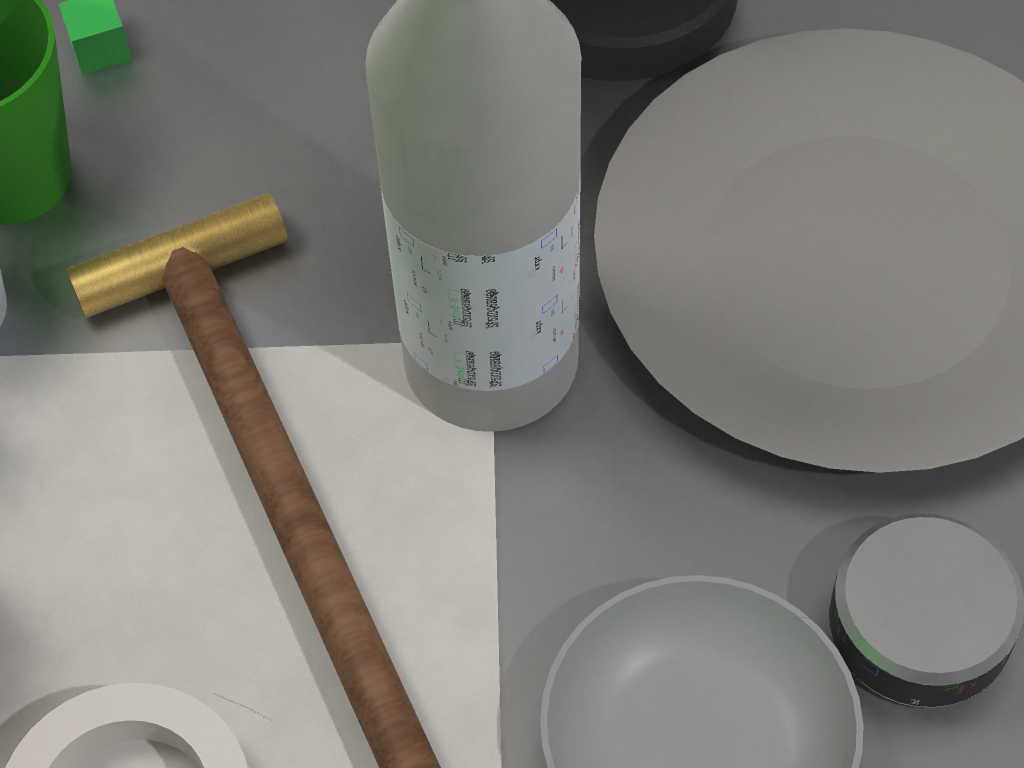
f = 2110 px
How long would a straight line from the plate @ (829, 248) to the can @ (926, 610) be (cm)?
22.0cm.
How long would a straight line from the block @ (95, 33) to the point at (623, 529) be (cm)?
39.9cm.
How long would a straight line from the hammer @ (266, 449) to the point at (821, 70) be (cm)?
36.6cm.
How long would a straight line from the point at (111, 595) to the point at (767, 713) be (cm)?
31.2cm.
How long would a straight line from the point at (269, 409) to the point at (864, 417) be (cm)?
28.9cm.
